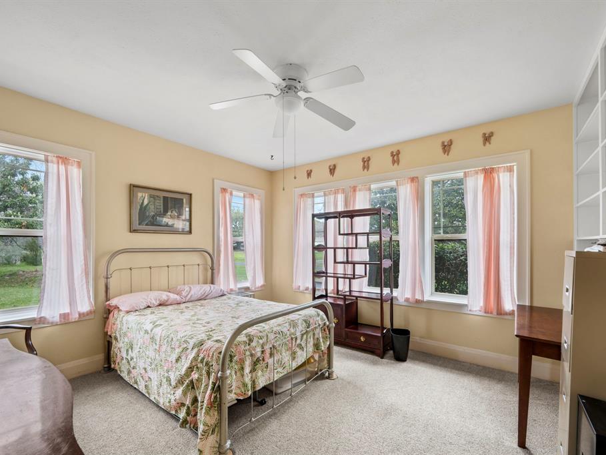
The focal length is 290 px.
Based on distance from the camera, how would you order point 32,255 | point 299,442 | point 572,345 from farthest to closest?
1. point 32,255
2. point 299,442
3. point 572,345

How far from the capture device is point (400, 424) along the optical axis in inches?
88.5

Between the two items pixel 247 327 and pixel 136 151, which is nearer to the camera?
pixel 247 327

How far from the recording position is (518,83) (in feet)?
8.23

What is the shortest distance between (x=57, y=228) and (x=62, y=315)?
0.85 meters

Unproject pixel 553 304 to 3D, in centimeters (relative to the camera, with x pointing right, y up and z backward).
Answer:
(254, -78, -297)

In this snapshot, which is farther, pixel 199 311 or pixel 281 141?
pixel 281 141

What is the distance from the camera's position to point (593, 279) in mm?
1287

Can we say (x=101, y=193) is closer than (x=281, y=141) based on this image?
Yes

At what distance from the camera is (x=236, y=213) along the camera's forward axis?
188 inches

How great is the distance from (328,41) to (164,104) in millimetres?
1780

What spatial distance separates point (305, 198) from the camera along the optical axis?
486 centimetres

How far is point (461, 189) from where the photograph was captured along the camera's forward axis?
3.64 metres

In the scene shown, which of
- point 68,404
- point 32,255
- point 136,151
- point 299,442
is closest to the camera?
point 68,404

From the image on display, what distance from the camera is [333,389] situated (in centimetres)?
278

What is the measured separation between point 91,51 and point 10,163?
151cm

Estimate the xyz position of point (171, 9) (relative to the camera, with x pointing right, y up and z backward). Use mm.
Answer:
(-783, 1289, -1693)

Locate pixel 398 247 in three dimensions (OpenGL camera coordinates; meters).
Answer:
(1.34, -0.28, -4.07)

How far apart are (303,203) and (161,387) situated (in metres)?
3.29

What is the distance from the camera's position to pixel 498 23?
1.82m

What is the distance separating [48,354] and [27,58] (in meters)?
2.59

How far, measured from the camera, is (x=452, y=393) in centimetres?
272

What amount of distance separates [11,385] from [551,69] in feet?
12.6
